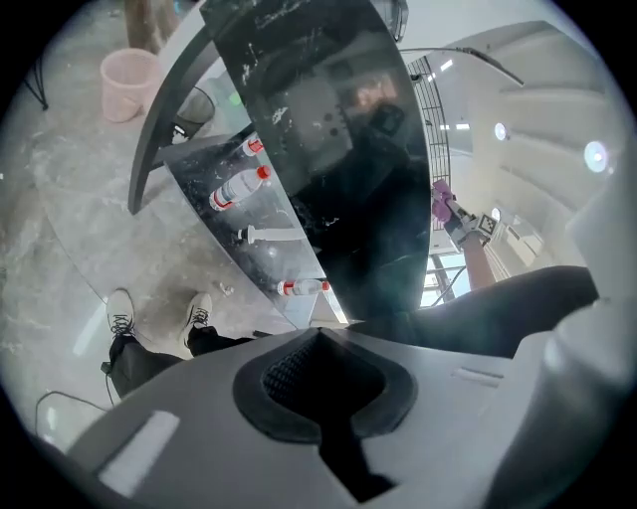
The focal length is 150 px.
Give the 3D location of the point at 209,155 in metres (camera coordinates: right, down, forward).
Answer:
(-0.364, -0.331, 0.382)

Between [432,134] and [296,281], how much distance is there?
5893 millimetres

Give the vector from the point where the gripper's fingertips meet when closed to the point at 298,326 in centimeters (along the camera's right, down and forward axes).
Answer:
(-11.6, 32.7, 62.9)

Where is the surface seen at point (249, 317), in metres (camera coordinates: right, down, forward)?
(-0.435, 0.400, 0.855)

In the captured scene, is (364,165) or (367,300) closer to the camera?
(364,165)

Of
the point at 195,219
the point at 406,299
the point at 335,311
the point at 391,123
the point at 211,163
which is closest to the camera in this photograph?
the point at 391,123

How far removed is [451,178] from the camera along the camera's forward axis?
3.743 m

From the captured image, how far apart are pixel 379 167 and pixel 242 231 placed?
1.542 feet

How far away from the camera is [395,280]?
203 millimetres

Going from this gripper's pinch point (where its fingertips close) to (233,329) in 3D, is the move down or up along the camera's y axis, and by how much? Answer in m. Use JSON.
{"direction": "down", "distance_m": 0.380}

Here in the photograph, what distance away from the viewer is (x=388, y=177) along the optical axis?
0.125m

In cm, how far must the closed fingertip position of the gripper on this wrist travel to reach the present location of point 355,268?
11.5

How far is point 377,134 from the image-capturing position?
0.339 ft

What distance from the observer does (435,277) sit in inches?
167.52

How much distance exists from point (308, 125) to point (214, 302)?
0.860 metres

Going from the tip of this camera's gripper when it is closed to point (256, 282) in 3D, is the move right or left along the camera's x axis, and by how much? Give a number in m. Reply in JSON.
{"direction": "left", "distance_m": 0.244}

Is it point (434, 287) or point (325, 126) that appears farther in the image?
point (434, 287)

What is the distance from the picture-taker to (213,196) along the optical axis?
14.73 inches

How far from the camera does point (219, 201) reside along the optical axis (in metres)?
0.372

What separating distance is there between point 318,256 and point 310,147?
0.140 metres

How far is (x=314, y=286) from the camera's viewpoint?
55.5 centimetres

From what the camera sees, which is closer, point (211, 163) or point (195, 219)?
point (211, 163)

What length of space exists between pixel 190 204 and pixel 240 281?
59.5 cm

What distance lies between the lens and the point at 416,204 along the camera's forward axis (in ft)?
0.432

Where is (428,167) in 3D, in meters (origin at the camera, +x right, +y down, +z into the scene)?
(0.099, -0.079, 0.107)

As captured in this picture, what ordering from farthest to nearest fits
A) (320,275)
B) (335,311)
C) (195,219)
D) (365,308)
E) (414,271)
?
(335,311), (320,275), (195,219), (365,308), (414,271)
